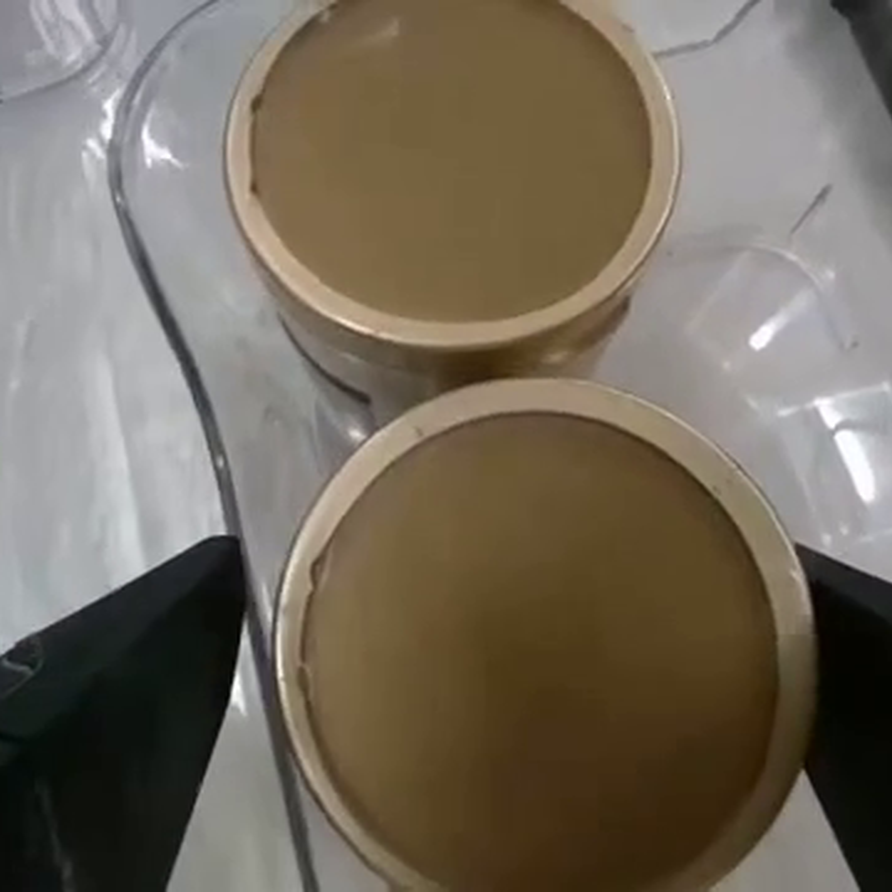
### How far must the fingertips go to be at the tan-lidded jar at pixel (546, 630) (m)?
The gap is 0.019 meters.

